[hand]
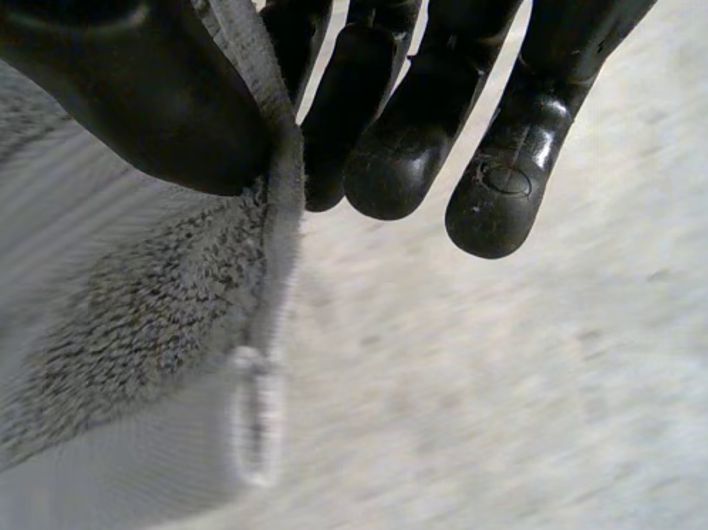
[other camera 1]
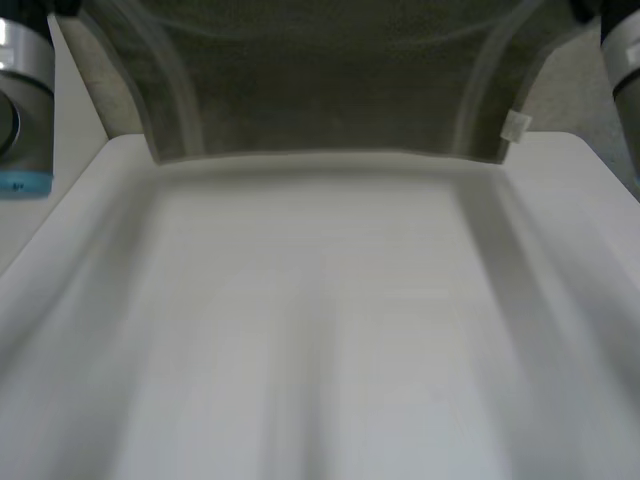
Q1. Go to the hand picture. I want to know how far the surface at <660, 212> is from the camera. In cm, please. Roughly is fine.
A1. Around 72cm.

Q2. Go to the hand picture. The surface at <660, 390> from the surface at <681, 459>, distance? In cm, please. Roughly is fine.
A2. About 8cm apart.

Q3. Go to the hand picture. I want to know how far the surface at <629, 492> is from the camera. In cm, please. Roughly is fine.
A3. I'd estimate 65cm.

